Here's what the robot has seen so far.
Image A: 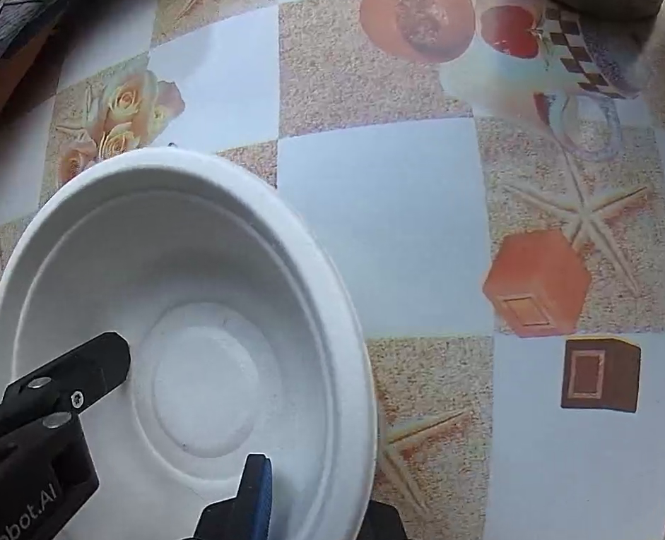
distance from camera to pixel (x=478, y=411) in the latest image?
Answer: 11.2cm
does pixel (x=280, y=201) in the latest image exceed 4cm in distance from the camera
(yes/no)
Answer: Yes
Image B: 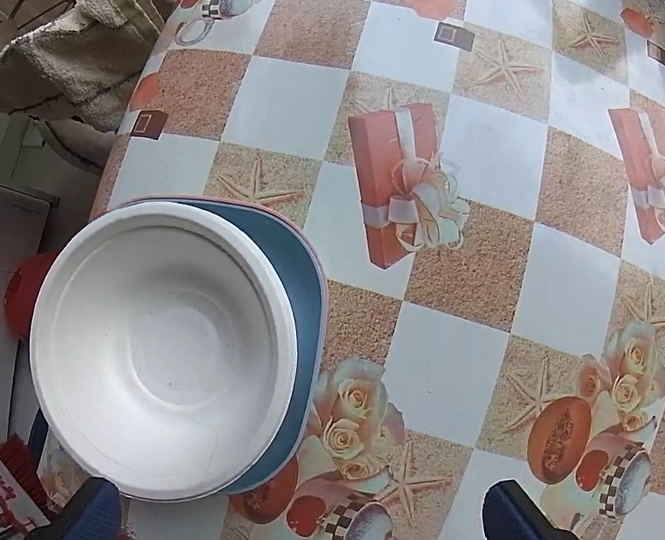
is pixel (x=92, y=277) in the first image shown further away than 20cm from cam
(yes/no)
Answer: No
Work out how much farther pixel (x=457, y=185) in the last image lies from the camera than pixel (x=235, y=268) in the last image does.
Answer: 5.3cm
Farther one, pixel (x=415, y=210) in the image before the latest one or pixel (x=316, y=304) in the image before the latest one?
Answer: Pixel (x=415, y=210) in the image before the latest one
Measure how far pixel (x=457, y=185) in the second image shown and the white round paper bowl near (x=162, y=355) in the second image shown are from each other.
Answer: 18.7cm
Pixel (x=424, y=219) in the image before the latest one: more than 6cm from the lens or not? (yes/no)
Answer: Yes
